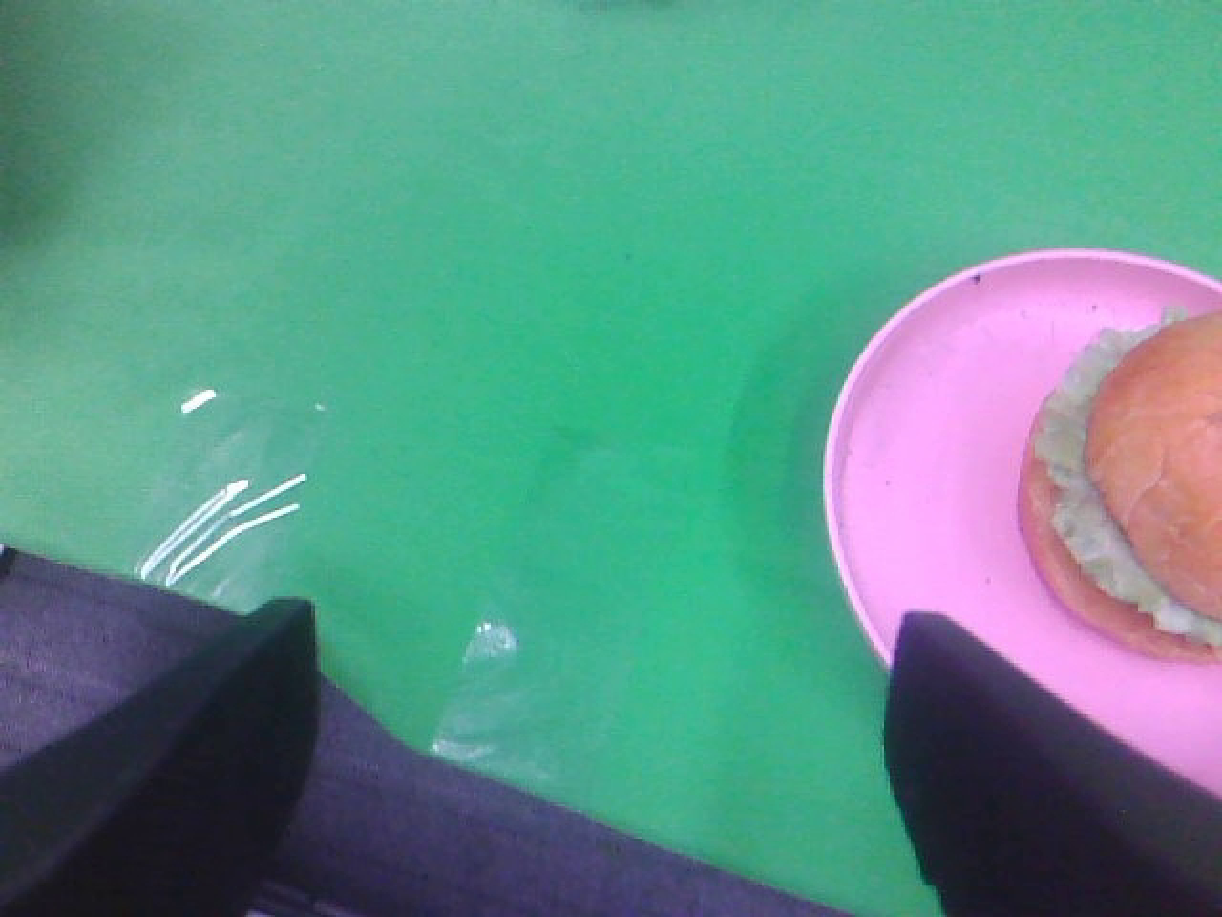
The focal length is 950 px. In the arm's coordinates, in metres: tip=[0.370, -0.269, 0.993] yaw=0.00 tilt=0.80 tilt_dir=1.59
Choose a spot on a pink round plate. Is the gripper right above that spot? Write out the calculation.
Pink round plate: pixel (934, 459)
Where the gripper would land: (605, 798)
Gap right in the picture ≈ 0.125 m
Gap up in the picture ≈ 0.118 m
Picture right, in the arm's axes = (cos(yaw), sin(yaw)) = (cos(0.00), sin(0.00)) = (1.000, 0.000)
Picture up, in the arm's axes = (-sin(yaw), cos(yaw)) = (0.000, 1.000)
Move = gap right × picture right + gap up × picture up = 0.125 × (1.000, 0.000) + 0.118 × (0.000, 1.000) = (0.125, 0.118) m
Target = tip + move = (0.370, -0.269) + (0.125, 0.118) = (0.495, -0.151) m
Length of the move = √(0.125² + 0.118²) = 0.172 m
Lined up (within 0.02 m)? 0.172 ≥ 0.02, so no
